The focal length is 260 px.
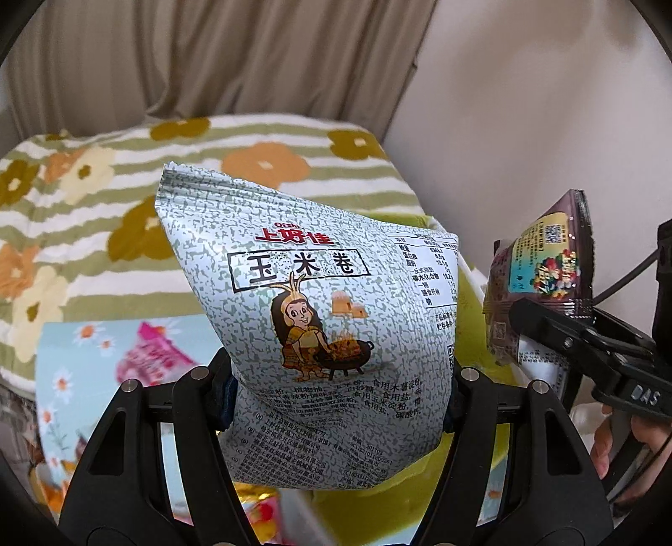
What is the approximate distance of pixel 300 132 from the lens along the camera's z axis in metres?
0.964

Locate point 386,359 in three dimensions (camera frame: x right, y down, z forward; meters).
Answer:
(0.012, 0.025, 0.060)

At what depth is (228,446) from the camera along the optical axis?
0.208 feet

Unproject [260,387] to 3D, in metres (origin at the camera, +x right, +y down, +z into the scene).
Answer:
(-0.020, 0.035, 0.061)

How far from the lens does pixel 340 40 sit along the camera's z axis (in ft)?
2.879

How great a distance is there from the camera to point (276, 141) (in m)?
0.891

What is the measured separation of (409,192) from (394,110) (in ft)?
1.966

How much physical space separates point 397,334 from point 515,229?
0.822 metres

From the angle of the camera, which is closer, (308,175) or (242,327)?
(242,327)

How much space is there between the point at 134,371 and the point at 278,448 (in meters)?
0.259

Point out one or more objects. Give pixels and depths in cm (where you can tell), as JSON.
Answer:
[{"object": "yellow-green box", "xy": [424, 466], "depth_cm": 21.4}, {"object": "light-blue flowered table cover", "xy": [97, 360]}, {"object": "grey-speckled corn-roll snack bag", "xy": [318, 303], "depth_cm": 5.7}]

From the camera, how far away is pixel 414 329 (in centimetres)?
6.5

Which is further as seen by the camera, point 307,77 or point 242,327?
point 307,77

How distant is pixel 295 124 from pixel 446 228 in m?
0.755

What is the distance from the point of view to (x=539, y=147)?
0.538 m

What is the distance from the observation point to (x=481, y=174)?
771 mm

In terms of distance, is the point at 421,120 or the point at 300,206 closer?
the point at 300,206

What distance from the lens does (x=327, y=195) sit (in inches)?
30.92
